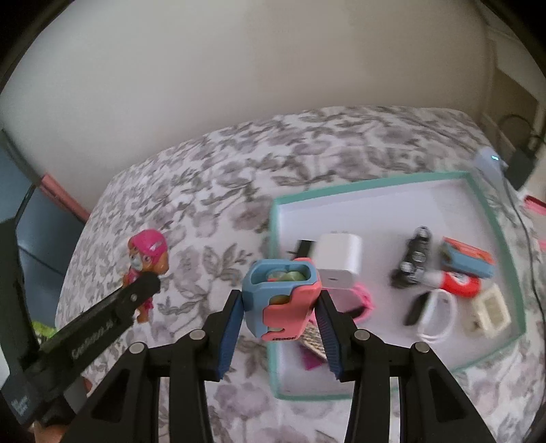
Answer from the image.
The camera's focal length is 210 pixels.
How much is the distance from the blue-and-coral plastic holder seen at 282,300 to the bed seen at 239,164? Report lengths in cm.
33.2 cm
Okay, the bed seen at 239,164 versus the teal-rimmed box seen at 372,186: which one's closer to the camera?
The teal-rimmed box
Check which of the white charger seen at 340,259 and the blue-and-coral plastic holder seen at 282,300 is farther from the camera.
The white charger
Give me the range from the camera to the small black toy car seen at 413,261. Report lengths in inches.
6.7 in
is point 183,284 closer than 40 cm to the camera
Yep
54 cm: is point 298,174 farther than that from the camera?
Nope
